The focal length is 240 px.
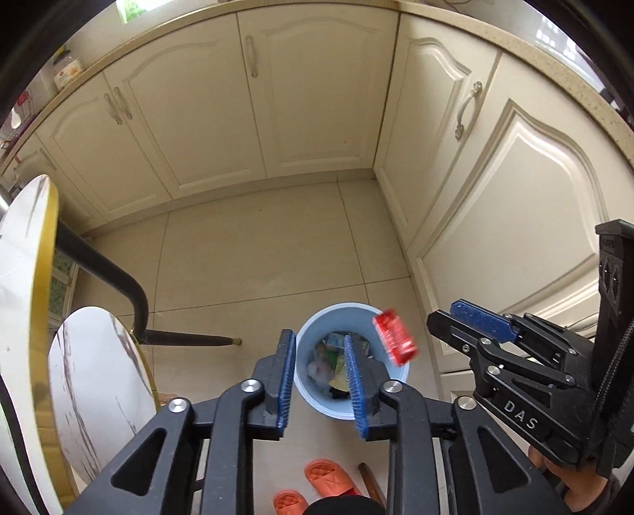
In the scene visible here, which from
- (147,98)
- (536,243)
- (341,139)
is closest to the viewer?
(536,243)

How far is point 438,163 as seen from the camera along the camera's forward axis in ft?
1.643

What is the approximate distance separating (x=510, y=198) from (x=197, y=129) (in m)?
0.874

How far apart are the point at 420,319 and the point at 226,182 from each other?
2.918 ft

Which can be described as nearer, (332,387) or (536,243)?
(536,243)

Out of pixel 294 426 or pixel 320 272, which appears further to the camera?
pixel 320 272

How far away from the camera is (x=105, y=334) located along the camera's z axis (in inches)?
12.14

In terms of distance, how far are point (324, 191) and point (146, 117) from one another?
76.6 centimetres

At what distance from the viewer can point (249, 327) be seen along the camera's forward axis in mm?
794

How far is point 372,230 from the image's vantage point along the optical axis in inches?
37.02

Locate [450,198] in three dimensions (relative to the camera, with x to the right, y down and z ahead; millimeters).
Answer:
(283, -178, 480)

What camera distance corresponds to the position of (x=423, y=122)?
50.9cm

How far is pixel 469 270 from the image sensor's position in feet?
1.530

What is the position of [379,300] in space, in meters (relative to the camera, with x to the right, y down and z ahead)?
(0.198, 0.069, 0.829)

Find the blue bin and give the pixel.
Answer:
[317, 404]

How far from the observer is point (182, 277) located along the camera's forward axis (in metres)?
0.862

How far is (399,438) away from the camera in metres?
0.060
